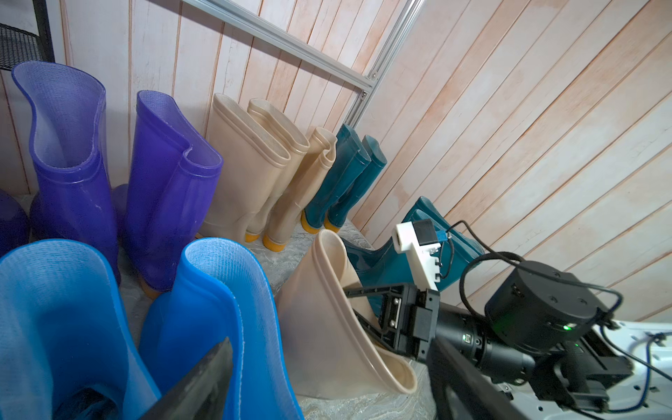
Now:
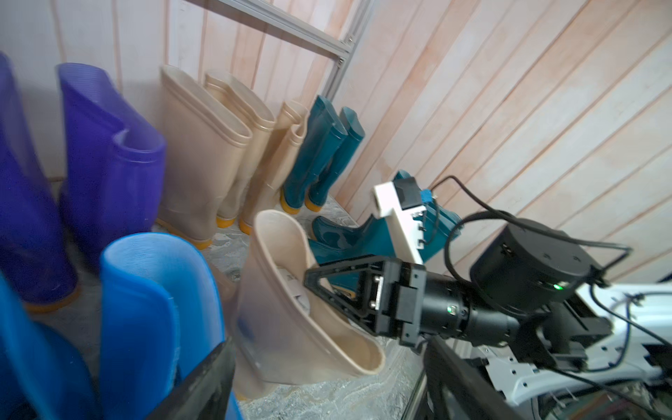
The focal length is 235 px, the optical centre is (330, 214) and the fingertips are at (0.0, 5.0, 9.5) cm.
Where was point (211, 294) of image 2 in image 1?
[267, 299]
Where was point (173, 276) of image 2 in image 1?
[233, 278]
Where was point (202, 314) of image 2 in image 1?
[258, 316]
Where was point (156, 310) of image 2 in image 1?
[219, 309]
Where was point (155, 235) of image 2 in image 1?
[220, 240]
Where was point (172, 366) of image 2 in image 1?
[240, 358]
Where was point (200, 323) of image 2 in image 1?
[256, 324]
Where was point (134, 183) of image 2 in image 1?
[191, 194]
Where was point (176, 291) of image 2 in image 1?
[233, 293]
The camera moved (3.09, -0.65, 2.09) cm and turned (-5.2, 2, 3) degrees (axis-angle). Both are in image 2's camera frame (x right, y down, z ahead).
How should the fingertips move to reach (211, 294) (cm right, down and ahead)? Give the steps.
Same point in image 1: (267, 299)
Lens distortion: small
Without the rotation = (267, 299) rotated by (5.2, -2, -3) degrees = (264, 280)
Shift in x = 264 − 211 = 53 px
Pixels from centre = 264 − 330 = -66 px
Depth = (focal length × move right − pixels from centre × move ahead) / shift = (235 × 3.09 − (-66) × 2.09) / 53 = (726.15 − (-137.94)) / 53 = 864.09 / 53 = 16.3 cm
Right of the camera ≈ -8.2 cm
Down from the camera ≈ 5.2 cm
Offset = (right, down, depth) − fingertips = (-8.2, 5.2, 16.3) − (0.0, 5.0, 9.5) = (-8.2, 0.2, 6.8) cm
Would the fingertips close on that exact spot? no
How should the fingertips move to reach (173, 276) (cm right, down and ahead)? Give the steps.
Same point in image 1: (233, 278)
Lens distortion: small
Without the rotation = (233, 278) rotated by (5.2, -2, -3) degrees = (228, 261)
Shift in x = 228 − 173 = 55 px
Pixels from centre = 228 − 330 = -102 px
Depth = (focal length × move right − pixels from centre × move ahead) / shift = (235 × 3.09 − (-102) × 2.09) / 55 = (726.15 − (-213.18)) / 55 = 939.33 / 55 = 17.1 cm
Right of the camera ≈ -11.4 cm
Down from the camera ≈ 4.2 cm
Offset = (right, down, depth) − fingertips = (-11.4, 4.2, 17.1) − (0.0, 5.0, 9.5) = (-11.4, -0.8, 7.6) cm
Would the fingertips close on that exact spot? no
